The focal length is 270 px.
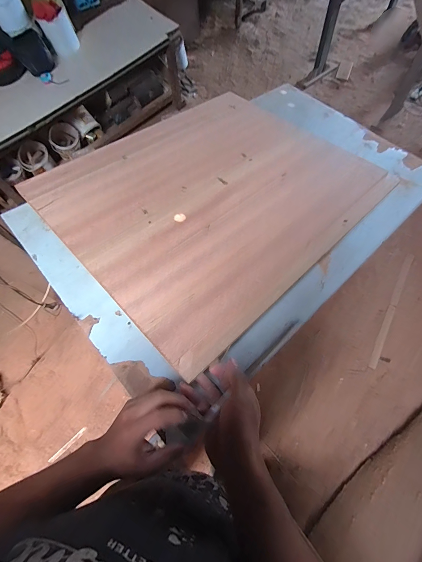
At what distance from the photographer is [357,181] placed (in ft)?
2.303

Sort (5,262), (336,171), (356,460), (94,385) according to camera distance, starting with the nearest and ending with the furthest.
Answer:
(336,171) → (5,262) → (356,460) → (94,385)

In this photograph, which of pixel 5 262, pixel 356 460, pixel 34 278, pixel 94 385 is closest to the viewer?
pixel 5 262

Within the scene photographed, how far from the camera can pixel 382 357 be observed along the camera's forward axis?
4.659ft

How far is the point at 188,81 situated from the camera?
218.2 cm

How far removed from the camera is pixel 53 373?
4.704 feet

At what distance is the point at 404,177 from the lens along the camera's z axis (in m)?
0.915

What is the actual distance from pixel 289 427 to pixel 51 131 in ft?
7.195

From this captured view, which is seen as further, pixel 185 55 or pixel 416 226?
pixel 185 55

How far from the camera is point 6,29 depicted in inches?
55.26

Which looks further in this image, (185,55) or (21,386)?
(185,55)

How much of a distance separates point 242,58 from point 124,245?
2.475 m

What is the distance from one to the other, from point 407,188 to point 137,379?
0.968 meters

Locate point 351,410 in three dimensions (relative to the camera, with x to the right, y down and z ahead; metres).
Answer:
(0.666, 0.615, 1.299)

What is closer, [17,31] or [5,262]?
[5,262]

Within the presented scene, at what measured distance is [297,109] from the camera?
1.046 meters

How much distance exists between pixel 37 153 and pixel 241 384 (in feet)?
6.852

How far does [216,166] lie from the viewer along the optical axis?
720 millimetres

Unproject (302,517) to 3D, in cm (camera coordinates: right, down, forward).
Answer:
(36.1, 92.9, 107.9)

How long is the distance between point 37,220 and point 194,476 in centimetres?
70.4

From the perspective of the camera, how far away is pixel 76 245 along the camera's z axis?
0.569 metres

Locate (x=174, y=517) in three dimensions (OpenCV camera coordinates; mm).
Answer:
(-43, 276, 320)

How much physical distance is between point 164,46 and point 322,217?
1.766 m
